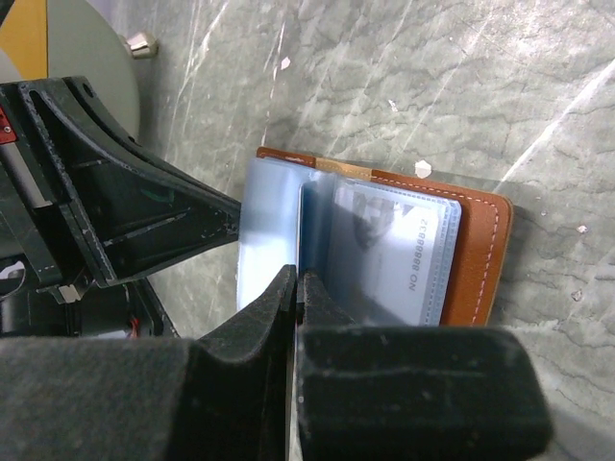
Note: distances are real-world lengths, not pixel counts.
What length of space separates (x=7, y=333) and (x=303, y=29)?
39.4 centimetres

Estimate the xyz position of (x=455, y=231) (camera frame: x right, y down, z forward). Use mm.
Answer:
(44, 1, 118)

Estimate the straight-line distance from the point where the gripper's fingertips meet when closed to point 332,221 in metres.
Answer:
0.027

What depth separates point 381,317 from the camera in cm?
14.4

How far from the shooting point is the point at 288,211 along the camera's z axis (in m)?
0.183

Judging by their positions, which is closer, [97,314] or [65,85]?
[65,85]

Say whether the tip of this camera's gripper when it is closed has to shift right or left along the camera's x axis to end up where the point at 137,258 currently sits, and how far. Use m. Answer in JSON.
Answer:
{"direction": "left", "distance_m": 0.089}

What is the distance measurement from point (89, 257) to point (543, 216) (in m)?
0.192

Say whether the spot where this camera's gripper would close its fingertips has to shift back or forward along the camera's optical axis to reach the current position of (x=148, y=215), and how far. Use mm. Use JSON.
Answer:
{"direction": "forward", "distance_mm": 42}

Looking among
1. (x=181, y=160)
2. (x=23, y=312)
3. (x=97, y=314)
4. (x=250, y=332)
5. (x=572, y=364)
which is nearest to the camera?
(x=250, y=332)

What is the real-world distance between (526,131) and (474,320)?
0.060 metres

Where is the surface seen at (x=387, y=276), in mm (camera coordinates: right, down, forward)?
(27, 18, 140)

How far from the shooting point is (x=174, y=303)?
0.372 meters

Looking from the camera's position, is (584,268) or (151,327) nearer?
(584,268)

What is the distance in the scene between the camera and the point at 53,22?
32.1 cm

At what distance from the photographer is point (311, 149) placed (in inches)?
7.57

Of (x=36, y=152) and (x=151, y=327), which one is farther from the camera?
(x=151, y=327)

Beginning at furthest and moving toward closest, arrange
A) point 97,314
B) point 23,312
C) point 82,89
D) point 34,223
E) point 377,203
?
1. point 97,314
2. point 23,312
3. point 82,89
4. point 34,223
5. point 377,203

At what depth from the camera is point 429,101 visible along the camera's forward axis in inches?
5.41

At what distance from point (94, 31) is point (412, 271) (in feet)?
1.217

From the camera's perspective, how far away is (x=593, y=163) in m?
0.099

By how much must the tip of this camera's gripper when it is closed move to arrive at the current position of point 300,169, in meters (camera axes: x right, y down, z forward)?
(-0.004, -0.044, 0.029)

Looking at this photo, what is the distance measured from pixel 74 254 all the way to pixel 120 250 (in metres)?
0.020

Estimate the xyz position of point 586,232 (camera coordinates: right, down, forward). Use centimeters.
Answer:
(7.3, 0.1, 10.0)

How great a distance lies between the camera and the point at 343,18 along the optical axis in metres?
0.171

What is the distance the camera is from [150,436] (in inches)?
1.13

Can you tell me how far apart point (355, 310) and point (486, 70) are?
0.326 ft
